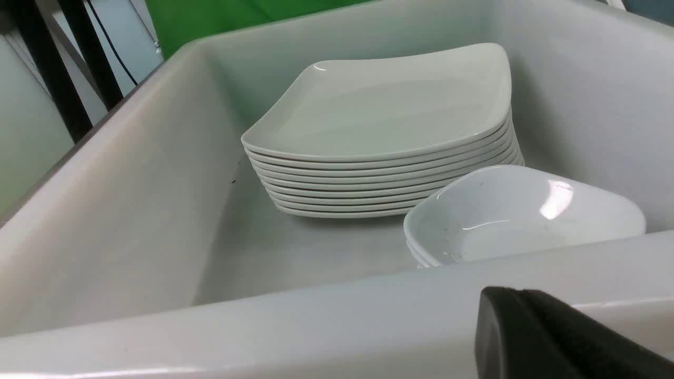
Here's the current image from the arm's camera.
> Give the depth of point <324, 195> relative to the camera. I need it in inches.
Estimated at 16.0 inches.
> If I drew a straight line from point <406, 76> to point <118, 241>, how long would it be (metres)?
I'd say 0.351 metres.
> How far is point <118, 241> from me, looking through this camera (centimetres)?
Point <118, 241> sits about 32.1 centimetres away.
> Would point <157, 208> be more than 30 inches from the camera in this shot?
No.
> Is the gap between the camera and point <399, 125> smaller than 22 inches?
Yes.
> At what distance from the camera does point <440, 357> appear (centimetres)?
About 13.7 centimetres from the camera.
